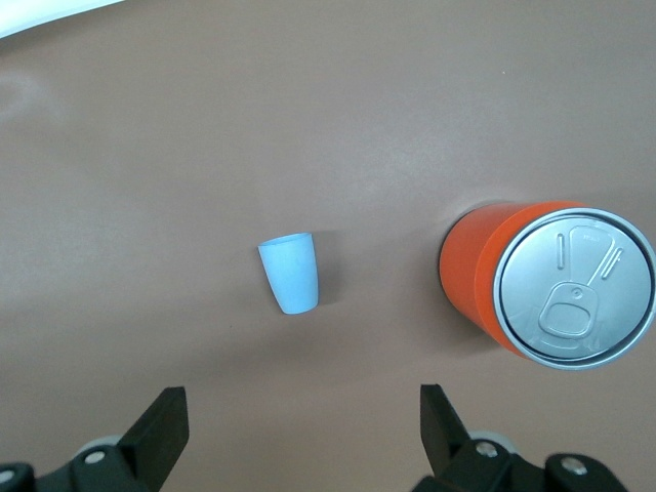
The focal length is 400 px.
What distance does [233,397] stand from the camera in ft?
2.094

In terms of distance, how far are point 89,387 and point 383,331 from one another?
1.611 feet

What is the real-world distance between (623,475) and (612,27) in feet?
2.221

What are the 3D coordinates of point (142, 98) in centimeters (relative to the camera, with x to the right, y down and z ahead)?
(-28.9, -22.9, 60.7)

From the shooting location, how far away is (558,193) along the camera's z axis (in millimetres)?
588

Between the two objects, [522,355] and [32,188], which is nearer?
[522,355]

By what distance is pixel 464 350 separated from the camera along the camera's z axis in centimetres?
61.4

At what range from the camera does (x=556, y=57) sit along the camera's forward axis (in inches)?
22.54

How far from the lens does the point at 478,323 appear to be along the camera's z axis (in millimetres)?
476

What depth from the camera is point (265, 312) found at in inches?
24.59

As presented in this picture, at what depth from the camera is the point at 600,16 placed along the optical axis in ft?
1.854

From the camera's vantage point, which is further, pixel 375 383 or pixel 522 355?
pixel 375 383

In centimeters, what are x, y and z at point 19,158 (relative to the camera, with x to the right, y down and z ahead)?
(-49.2, -14.2, 62.3)

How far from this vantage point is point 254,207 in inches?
24.09

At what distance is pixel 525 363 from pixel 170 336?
22.06 inches

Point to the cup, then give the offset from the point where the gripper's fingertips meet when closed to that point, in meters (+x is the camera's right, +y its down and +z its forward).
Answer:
[532,282], offset (0.215, -0.025, 0.235)

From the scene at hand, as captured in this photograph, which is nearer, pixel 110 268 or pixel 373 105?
pixel 373 105

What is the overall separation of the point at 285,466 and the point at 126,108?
24.59 inches
